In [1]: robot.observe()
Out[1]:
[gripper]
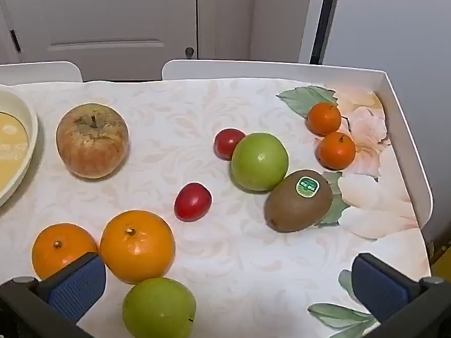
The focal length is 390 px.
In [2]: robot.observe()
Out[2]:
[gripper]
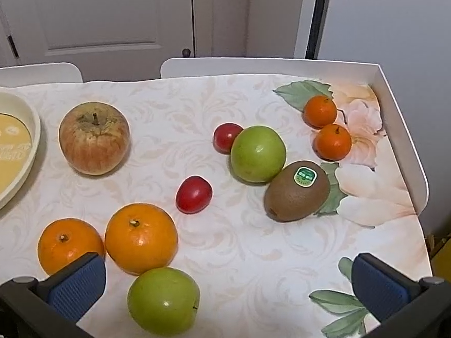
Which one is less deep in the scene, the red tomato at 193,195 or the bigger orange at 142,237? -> the bigger orange
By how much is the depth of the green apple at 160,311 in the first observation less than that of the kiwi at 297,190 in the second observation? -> 0.083 m
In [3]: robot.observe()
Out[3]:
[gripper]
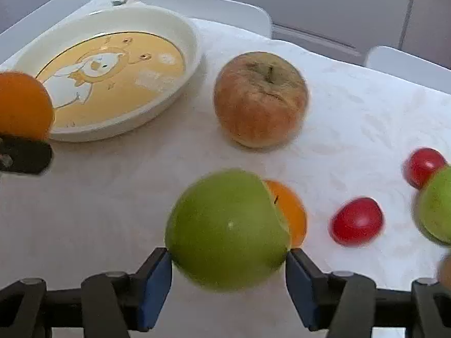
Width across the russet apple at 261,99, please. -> roughly 0.068 m
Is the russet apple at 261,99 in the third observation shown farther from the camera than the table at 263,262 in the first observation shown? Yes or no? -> no
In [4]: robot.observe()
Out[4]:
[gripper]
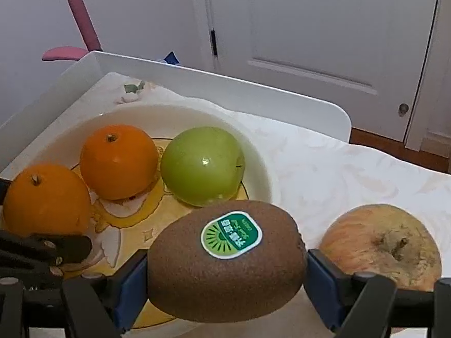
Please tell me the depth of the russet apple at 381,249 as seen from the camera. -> roughly 0.173 m
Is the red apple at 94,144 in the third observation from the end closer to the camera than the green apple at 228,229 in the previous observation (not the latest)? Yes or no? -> no
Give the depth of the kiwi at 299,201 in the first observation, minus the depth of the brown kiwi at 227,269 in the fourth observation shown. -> 0.211 m
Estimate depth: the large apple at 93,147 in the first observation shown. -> roughly 0.330 m
